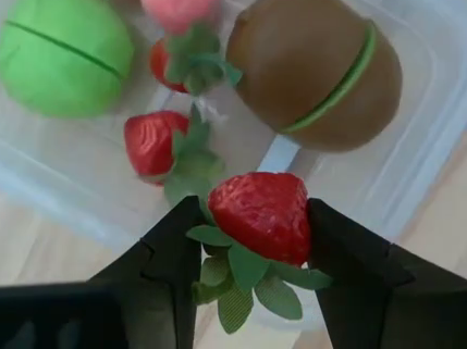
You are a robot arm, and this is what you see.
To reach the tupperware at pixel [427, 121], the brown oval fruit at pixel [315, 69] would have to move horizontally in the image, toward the right.
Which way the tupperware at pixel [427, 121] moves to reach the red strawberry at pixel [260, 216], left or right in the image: left.
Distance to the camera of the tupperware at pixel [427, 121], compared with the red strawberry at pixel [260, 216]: farther.
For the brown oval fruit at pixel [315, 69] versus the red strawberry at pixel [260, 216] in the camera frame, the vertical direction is up.
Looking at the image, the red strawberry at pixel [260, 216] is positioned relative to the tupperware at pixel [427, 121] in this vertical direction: down.
